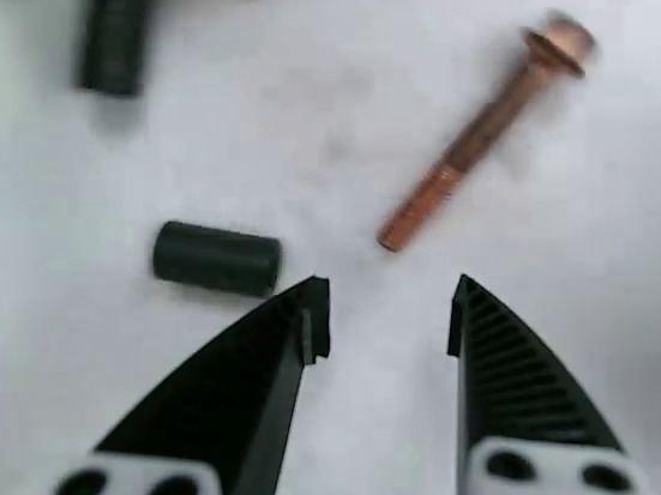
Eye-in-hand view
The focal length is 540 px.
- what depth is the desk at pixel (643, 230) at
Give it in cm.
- about 15.3 cm
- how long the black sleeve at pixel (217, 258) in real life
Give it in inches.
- about 1.5 in
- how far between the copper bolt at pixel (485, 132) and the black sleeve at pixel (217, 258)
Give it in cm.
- about 8.4 cm
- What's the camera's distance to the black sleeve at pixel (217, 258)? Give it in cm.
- about 15.6 cm
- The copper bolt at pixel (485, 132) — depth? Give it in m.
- about 0.151 m
